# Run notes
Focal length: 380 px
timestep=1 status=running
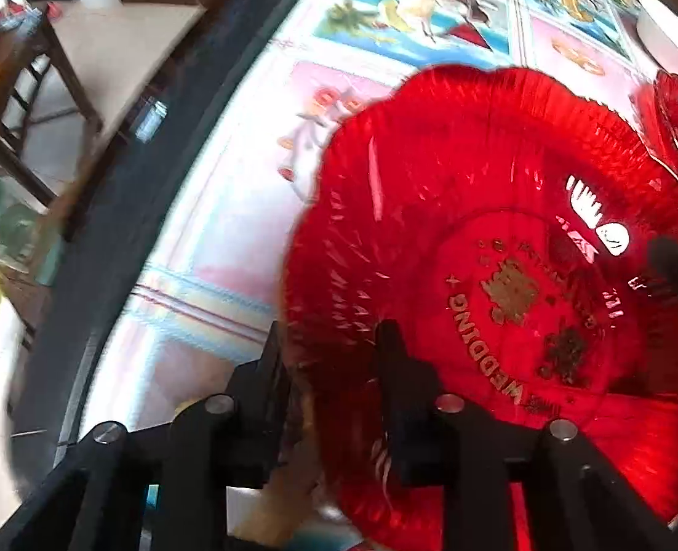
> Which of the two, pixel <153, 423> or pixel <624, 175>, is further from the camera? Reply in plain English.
pixel <624, 175>
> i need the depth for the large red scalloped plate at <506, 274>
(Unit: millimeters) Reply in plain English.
149 mm from the camera.
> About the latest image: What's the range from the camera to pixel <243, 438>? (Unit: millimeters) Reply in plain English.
Depth: 75 mm.
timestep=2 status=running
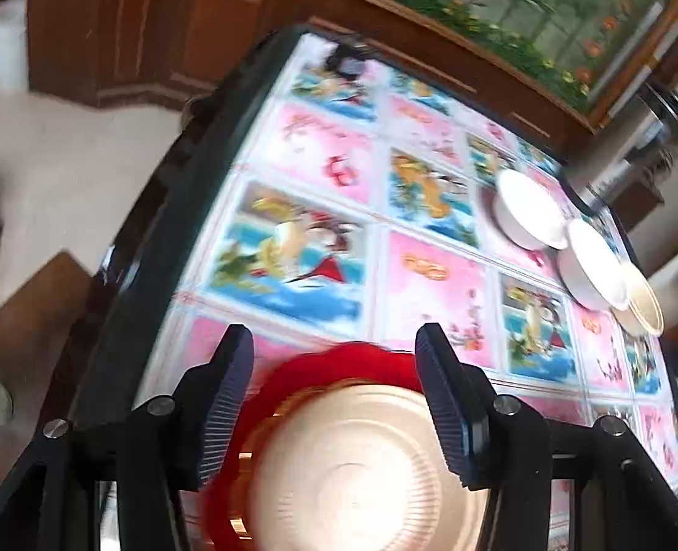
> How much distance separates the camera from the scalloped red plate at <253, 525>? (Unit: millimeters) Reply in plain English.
Roughly 160 mm from the viewpoint.
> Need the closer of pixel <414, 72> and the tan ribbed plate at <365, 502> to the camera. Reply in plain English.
That would be the tan ribbed plate at <365, 502>.
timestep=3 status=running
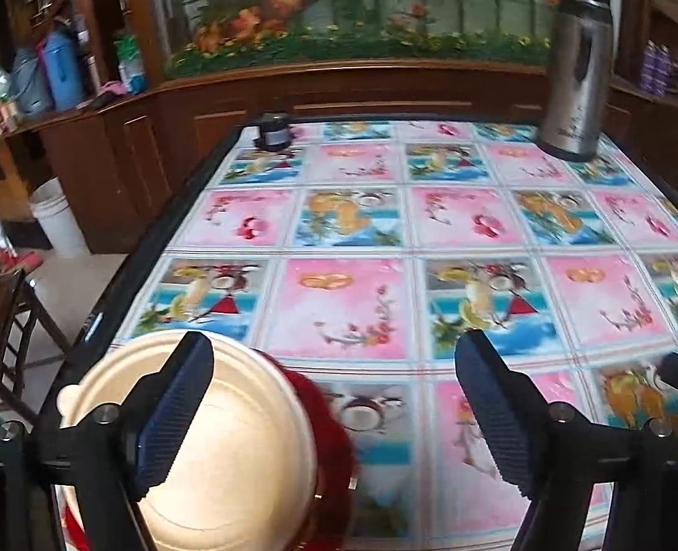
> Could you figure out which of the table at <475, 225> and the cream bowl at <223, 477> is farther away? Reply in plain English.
I'd go with the table.
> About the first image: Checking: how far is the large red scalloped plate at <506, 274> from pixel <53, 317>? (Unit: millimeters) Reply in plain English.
I get 188 mm.
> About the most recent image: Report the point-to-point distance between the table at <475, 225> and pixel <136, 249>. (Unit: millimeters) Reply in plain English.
About 431 mm, straight-line.
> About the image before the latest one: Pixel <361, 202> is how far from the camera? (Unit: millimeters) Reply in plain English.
I'd estimate 384 mm.
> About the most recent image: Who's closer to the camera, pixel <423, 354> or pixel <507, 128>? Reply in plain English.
Pixel <423, 354>, I think.
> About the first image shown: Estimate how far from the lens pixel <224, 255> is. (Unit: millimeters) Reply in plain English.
Pixel <224, 255> sits about 140 mm away.
